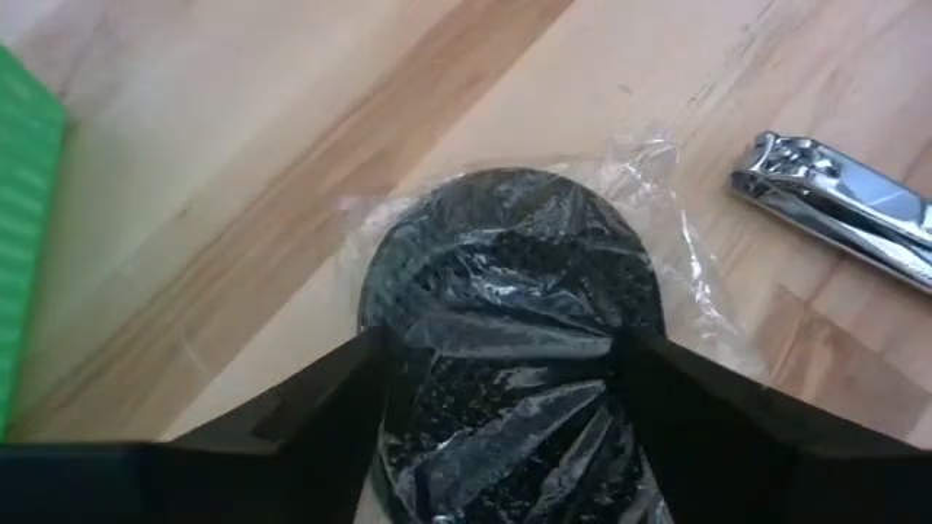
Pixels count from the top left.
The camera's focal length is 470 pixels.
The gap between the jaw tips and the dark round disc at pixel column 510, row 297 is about 0.016m.
